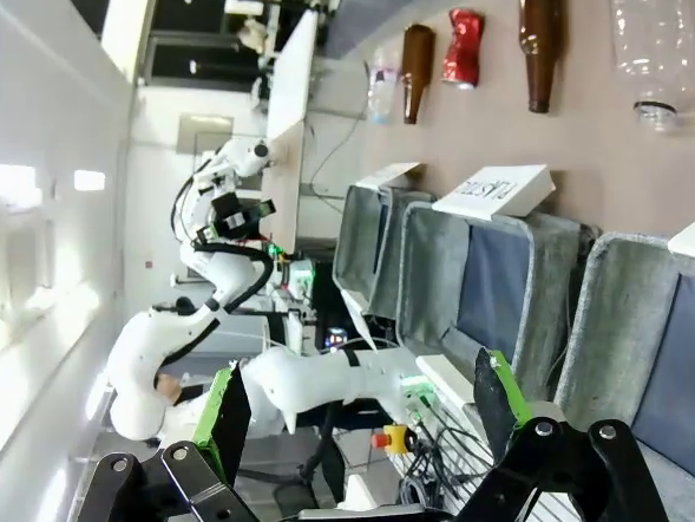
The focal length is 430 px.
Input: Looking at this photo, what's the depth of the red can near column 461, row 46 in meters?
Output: Estimated at 0.6 metres.
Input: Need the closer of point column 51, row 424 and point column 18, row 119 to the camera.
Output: It looks like point column 18, row 119 is nearer.
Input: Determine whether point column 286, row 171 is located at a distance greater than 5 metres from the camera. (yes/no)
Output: No
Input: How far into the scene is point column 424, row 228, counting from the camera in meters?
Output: Point column 424, row 228 sits about 0.6 metres away.
